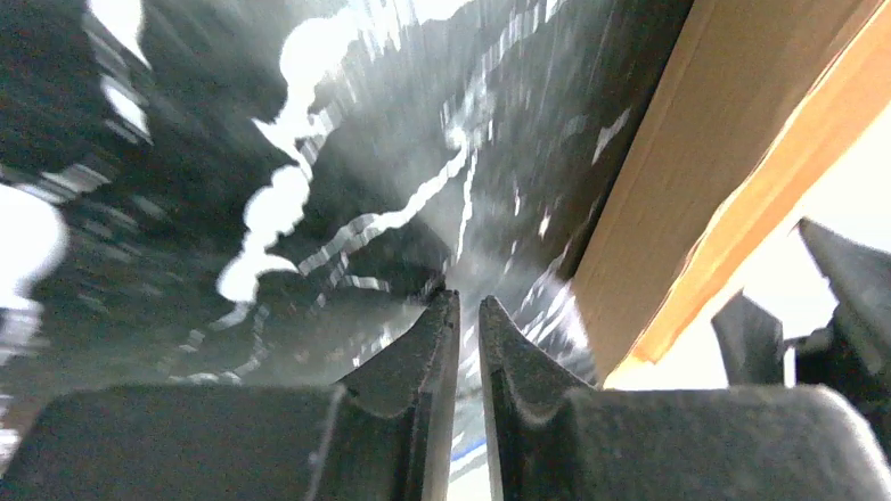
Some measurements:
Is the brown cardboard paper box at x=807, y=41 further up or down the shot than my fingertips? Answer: up
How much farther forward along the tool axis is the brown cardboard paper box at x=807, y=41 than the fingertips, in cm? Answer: 1.7 cm
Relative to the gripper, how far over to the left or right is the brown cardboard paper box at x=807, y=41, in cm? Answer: right by 7.3 cm
